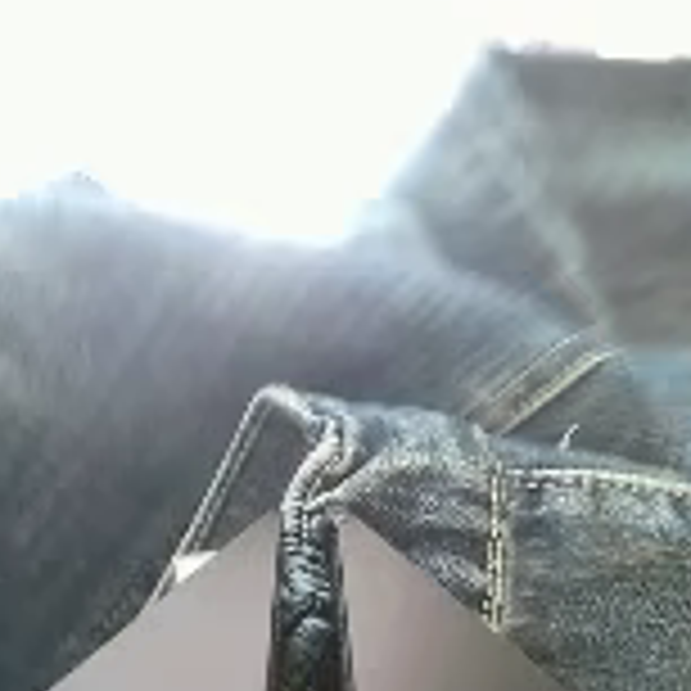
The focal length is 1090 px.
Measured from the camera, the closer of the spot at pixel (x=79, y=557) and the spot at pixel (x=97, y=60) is the spot at pixel (x=79, y=557).
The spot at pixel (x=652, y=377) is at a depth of 0.35m.
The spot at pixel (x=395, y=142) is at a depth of 0.33m.
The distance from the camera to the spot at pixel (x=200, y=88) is 0.32m.
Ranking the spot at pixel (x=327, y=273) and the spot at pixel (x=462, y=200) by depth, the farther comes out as the spot at pixel (x=462, y=200).
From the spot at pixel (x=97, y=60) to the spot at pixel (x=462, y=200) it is 0.11m.
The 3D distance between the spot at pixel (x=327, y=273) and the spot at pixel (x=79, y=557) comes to 0.08m.
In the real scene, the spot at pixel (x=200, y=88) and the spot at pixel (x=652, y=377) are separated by 0.17m, point to point.
